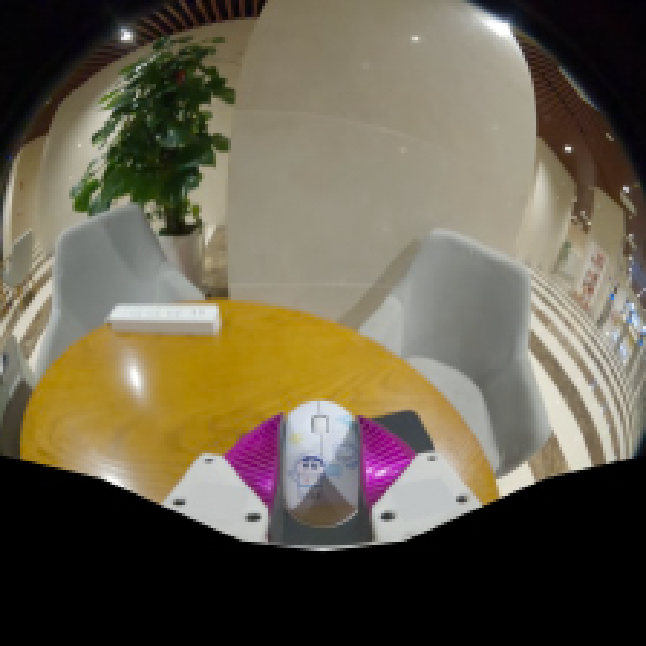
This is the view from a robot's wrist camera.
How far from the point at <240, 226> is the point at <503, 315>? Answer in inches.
38.3
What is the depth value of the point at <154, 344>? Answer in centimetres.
35.9
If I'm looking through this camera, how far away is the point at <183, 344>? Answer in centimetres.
37.3
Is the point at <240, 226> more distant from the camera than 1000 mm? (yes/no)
No
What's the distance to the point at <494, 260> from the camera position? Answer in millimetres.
732
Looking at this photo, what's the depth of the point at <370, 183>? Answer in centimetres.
73.8
